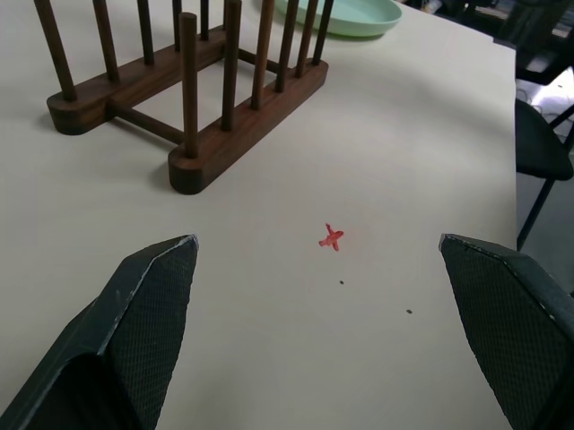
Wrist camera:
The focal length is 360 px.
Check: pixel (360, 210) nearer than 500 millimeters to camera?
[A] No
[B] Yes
B

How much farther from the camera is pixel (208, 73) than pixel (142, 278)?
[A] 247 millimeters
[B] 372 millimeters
A

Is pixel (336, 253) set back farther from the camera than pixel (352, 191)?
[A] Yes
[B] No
B

